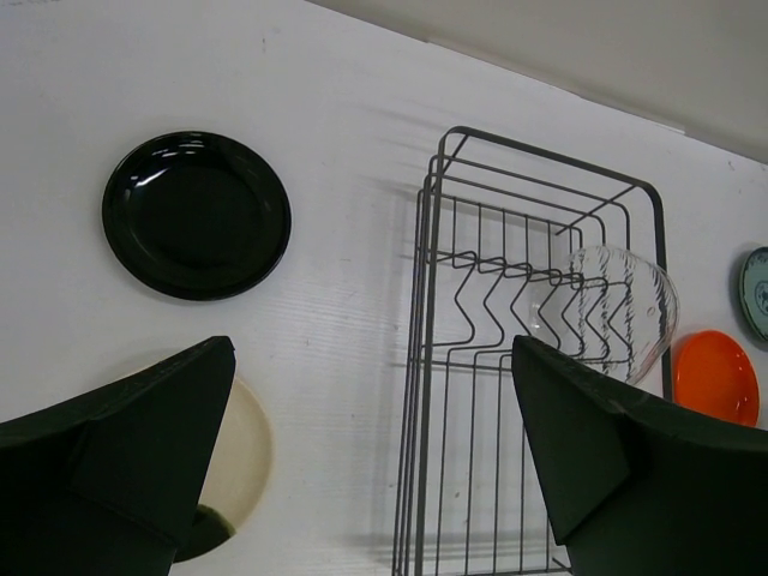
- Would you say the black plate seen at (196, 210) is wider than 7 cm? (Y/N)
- Y
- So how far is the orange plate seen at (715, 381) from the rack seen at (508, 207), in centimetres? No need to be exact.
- 36 cm
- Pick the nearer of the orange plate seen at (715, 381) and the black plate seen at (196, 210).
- the black plate
